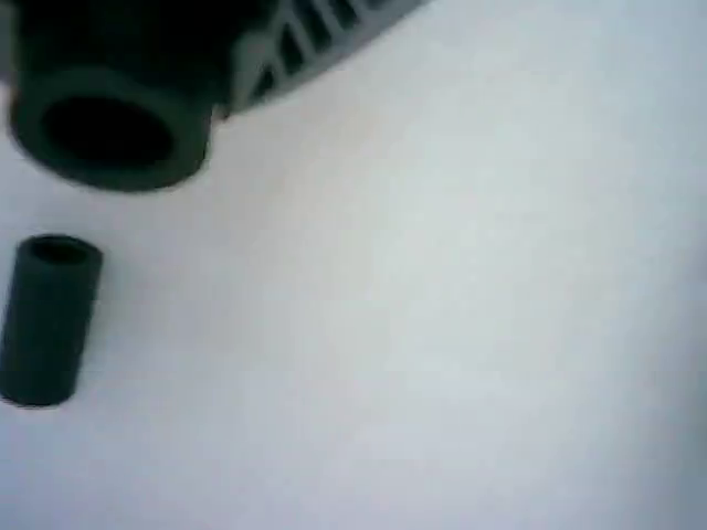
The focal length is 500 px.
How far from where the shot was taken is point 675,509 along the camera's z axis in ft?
0.622

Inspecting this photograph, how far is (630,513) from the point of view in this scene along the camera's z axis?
0.630 feet

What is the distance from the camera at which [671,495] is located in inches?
7.55

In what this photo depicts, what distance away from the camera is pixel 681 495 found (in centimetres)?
19.1

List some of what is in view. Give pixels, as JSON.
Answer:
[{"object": "black sleeve", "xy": [109, 128]}]
